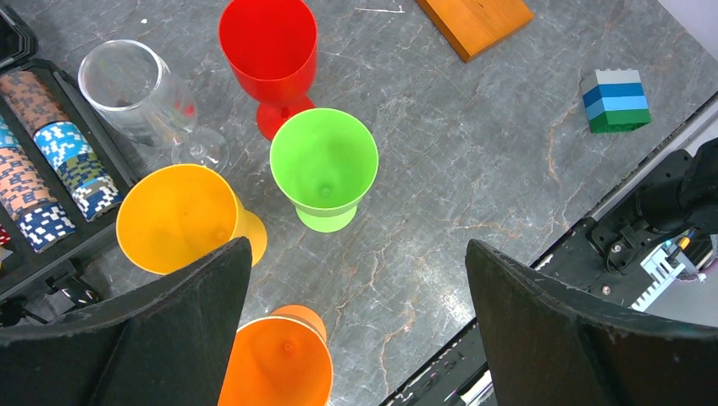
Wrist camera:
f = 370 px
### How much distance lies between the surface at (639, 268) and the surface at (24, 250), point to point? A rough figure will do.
Approximately 69 centimeters.

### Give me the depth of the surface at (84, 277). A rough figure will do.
Approximately 40 centimeters.

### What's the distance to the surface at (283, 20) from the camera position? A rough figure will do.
Approximately 33 centimeters.

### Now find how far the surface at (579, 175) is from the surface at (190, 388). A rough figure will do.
Approximately 52 centimeters.

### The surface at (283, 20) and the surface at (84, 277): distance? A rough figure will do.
Approximately 35 centimeters.

